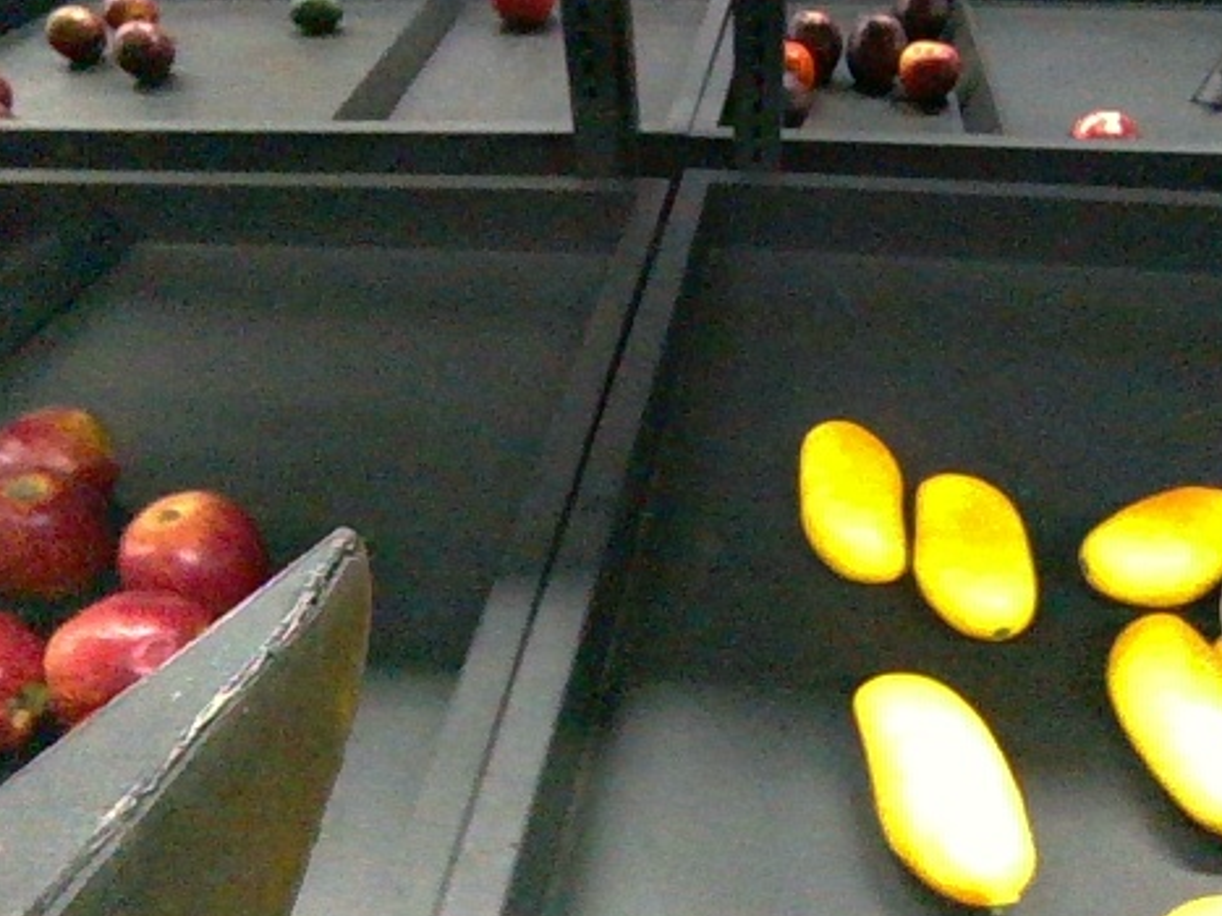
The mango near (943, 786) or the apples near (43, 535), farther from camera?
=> The apples is farther.
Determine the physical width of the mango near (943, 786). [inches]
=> I'd say 2.6in.
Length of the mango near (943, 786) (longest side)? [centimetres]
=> I'd guess 10.5cm.
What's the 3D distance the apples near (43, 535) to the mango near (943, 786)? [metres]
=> 0.514m or so.
